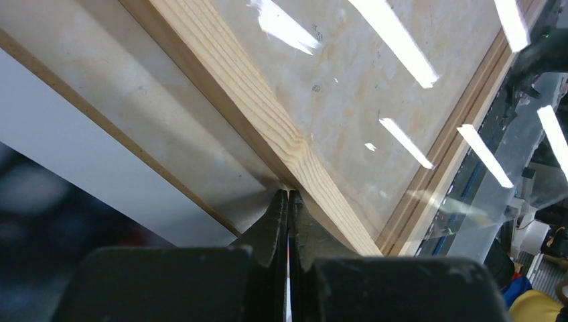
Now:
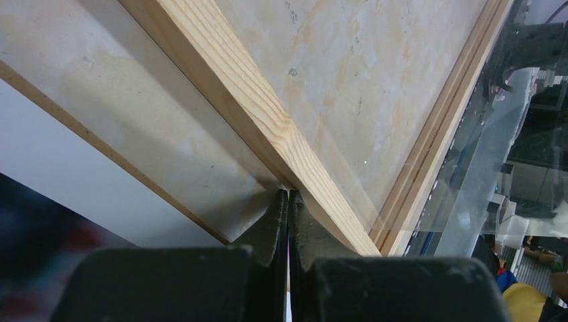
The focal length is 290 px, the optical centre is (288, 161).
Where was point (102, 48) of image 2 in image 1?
[154, 78]
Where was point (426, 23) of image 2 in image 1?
[449, 32]
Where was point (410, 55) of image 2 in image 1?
[431, 65]
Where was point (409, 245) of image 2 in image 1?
[421, 247]
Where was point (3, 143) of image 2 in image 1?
[78, 162]
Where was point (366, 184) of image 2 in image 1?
[381, 189]
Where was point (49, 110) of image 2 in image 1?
[111, 132]
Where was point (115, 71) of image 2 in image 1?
[164, 96]
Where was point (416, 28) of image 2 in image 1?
[439, 38]
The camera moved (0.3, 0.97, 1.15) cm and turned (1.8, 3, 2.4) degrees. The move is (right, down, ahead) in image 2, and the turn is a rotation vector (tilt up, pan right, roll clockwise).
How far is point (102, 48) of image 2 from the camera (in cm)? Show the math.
In image 1: (154, 78)
Lens distortion: small
Corrected for the turn = (154, 78) rotated by (-1.8, -3, -2.4) degrees = (133, 92)
Disparity in y = 92 - 48 = 44 px
Pixels from centre = 92 - 161 = -69 px
Depth = (focal length * move down - pixels from centre * move ahead) / disparity = (290 * 0.97 - (-69) * 1.15) / 44 = (281.3 - (-79.35)) / 44 = 360.65 / 44 = 8.2 cm
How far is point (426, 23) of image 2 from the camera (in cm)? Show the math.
In image 1: (449, 32)
Lens distortion: small
Corrected for the turn = (449, 32) rotated by (-1.8, -3, -2.4) degrees = (423, 40)
Disparity in y = 40 - 23 = 17 px
Pixels from centre = 40 - 161 = -121 px
Depth = (focal length * move down - pixels from centre * move ahead) / disparity = (290 * 0.97 - (-121) * 1.15) / 17 = (281.3 - (-139.15)) / 17 = 420.45 / 17 = 24.7 cm
